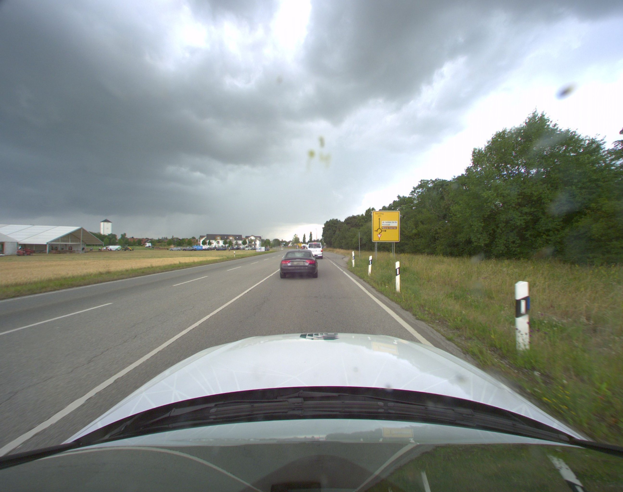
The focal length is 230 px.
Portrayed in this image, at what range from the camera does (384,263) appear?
1858 cm

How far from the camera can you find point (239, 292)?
804 cm

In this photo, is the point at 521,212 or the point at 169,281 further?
the point at 521,212

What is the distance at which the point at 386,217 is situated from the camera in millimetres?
22283

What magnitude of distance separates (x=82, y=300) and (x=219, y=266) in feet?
39.1

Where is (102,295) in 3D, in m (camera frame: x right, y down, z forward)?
(-7.27, 1.70, 7.94)

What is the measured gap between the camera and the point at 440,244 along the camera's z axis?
23.0 metres

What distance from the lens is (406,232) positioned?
3130cm

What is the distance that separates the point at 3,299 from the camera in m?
7.51

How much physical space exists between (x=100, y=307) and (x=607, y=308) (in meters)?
12.5

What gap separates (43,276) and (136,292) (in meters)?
9.36

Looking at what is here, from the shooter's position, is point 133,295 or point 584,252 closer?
point 133,295

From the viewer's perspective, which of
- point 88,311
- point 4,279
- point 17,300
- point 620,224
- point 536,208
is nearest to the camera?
point 88,311

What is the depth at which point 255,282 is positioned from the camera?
1015cm

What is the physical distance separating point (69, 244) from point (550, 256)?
363 ft

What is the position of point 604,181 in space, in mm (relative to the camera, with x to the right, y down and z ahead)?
(15594, -3399, 12606)

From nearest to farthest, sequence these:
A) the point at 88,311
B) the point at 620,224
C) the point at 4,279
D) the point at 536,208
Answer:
the point at 88,311 → the point at 620,224 → the point at 4,279 → the point at 536,208

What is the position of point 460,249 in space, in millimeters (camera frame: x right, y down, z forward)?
(13732, 436, 22085)

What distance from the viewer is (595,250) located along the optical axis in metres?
11.5

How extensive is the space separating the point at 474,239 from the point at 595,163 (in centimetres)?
706

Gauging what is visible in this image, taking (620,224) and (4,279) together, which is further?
(4,279)

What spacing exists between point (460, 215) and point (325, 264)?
10.4 m

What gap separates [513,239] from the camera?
59.5ft
